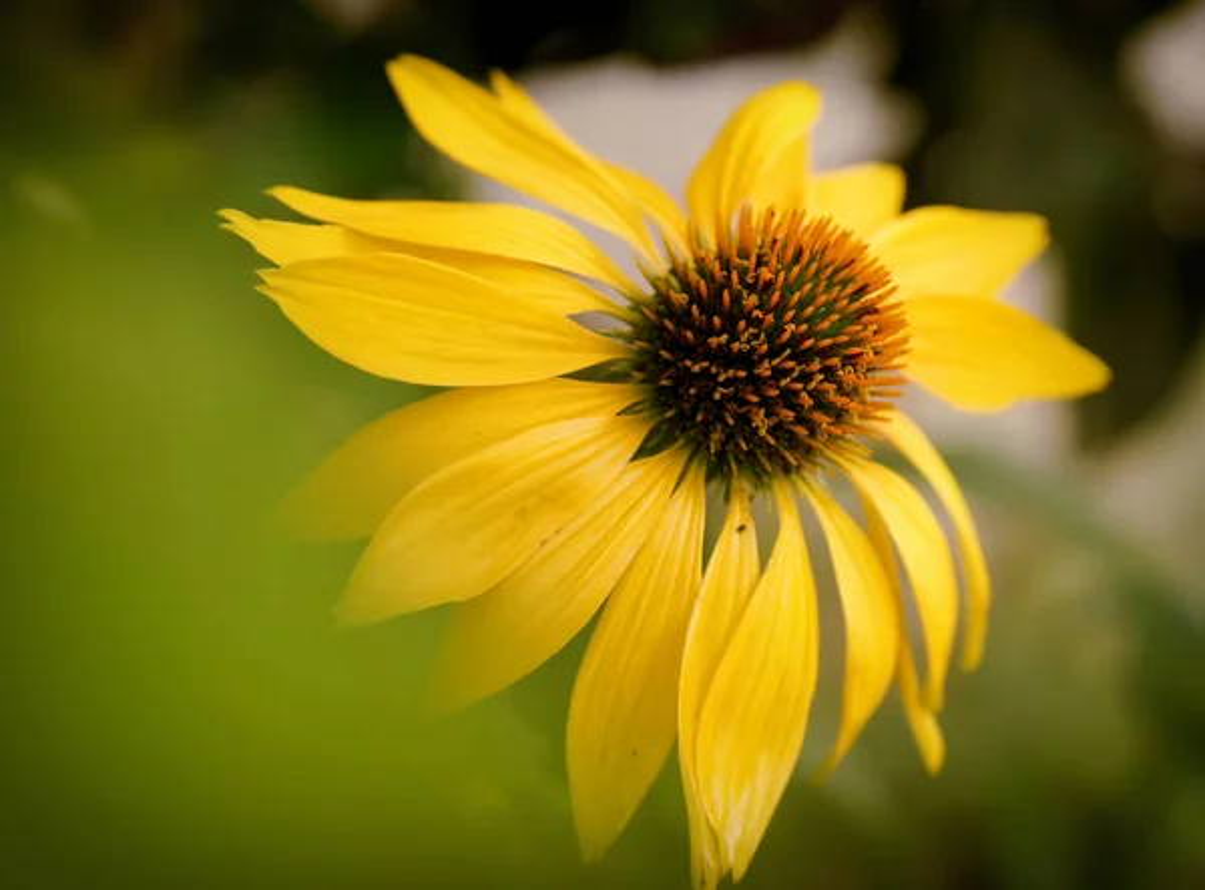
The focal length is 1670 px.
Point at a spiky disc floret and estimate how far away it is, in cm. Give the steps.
Position in the image: (770, 344)
Opposite edges: (655, 426), (882, 266)
Apparent size = √((882 - 655)² + (426 - 266)²) = 278 px
Actual size ≈ 2.9 cm
Distance = focal length × actual size / apparent size = 1670 × 2.9 / 278 = 17.4 cm
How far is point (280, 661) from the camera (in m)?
0.10
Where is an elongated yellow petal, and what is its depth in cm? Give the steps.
Position in the image: (760, 700)
Opposite edges: (728, 864), (784, 483)
Apparent size = √((784 - 728)² + (864 - 483)²) = 385 px
Actual size ≈ 3.6 cm
Distance = focal length × actual size / apparent size = 1670 × 3.6 / 385 = 15.6 cm
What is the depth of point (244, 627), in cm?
10.2
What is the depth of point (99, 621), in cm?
10.0
